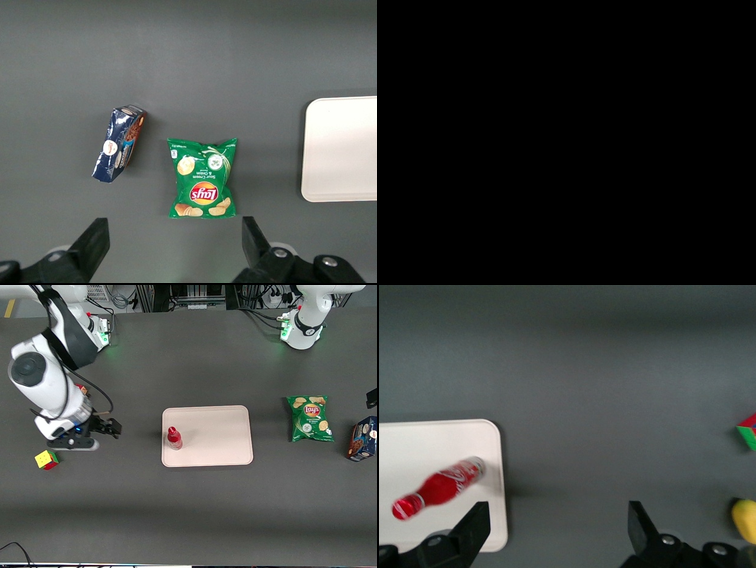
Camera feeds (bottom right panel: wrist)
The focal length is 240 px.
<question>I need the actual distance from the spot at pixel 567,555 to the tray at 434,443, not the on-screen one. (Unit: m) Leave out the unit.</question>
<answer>0.351</answer>
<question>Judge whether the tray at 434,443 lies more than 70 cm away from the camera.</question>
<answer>No</answer>
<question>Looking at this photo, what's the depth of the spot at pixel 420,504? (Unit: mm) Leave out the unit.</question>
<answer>304</answer>
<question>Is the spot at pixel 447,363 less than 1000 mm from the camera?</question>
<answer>Yes</answer>
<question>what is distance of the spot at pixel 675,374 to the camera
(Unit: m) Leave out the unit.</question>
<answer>0.438</answer>
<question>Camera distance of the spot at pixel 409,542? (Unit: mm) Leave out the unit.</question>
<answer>493</answer>
